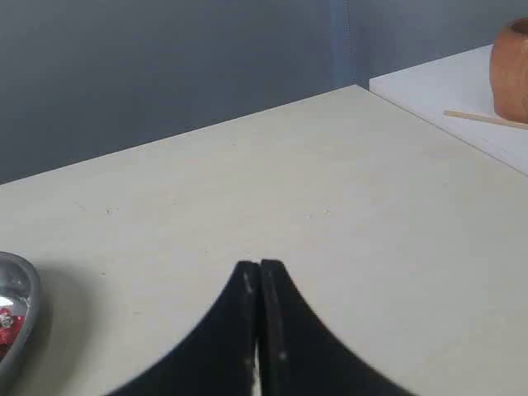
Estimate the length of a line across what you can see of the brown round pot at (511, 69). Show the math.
Actual span: about 11.3 cm
Opposite edges: (508, 25), (508, 120)
Apparent span = 120 - 25 = 95 px
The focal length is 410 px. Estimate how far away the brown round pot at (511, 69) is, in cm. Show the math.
Distance = focal length * actual span / apparent span = 410 * 11.3 / 95 = 48.8 cm
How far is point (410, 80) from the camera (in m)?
0.672
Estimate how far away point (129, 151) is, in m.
0.641
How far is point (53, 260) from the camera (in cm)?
44.9
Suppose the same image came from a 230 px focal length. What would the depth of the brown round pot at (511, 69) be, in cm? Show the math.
Distance = focal length * actual span / apparent span = 230 * 11.3 / 95 = 27.4 cm
